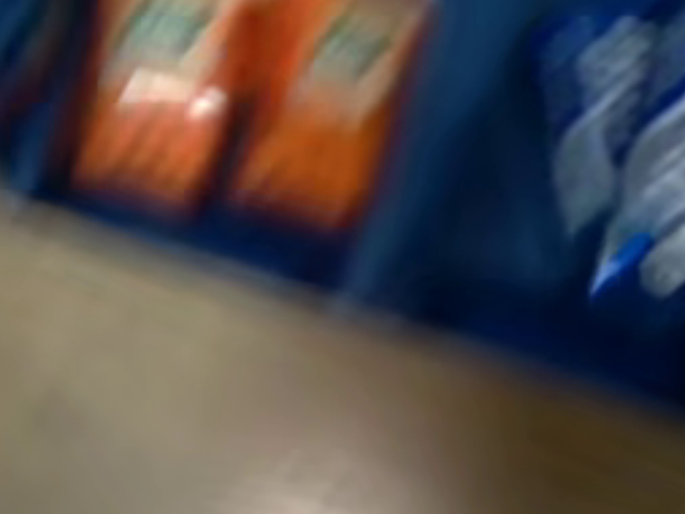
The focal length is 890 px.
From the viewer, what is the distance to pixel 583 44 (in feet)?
0.824

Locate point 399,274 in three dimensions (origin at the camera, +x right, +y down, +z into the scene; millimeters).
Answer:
(14, 5, 216)

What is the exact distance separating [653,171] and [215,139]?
0.374 feet

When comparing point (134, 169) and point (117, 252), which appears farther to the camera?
point (117, 252)

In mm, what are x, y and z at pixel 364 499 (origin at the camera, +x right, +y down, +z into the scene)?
(7, 74, 267)

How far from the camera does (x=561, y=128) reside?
24.8 centimetres

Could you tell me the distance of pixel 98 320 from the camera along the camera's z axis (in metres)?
0.269

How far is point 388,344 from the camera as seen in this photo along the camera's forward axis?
0.268 m

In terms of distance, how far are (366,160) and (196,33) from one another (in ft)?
0.183

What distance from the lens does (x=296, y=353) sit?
269 mm

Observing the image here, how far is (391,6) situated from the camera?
0.247 meters

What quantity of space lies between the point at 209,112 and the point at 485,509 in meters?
0.143

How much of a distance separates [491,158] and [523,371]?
6.5 cm

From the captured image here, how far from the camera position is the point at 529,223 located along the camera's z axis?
0.261 metres

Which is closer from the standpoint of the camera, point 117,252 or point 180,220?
point 180,220

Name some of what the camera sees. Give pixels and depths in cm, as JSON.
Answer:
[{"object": "orange candies", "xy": [236, 44], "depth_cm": 23.6}, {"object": "blue-wrapped candy", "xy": [683, 114], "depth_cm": 22.2}]

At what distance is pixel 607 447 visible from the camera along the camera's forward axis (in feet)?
0.876
